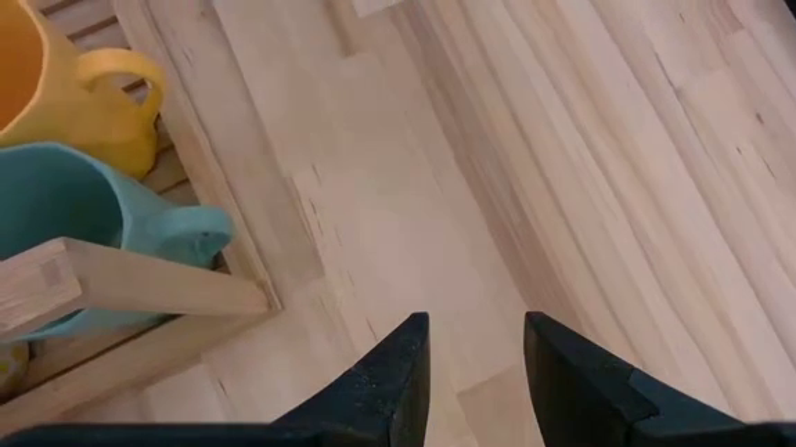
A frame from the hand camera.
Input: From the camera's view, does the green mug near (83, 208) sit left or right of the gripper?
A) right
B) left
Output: B)
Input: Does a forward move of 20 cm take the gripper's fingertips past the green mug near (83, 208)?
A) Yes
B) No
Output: A)
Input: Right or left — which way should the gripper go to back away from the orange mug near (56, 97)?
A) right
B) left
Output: A)
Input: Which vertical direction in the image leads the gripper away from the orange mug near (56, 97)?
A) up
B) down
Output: B)
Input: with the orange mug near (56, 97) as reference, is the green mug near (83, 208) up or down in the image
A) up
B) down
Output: B)
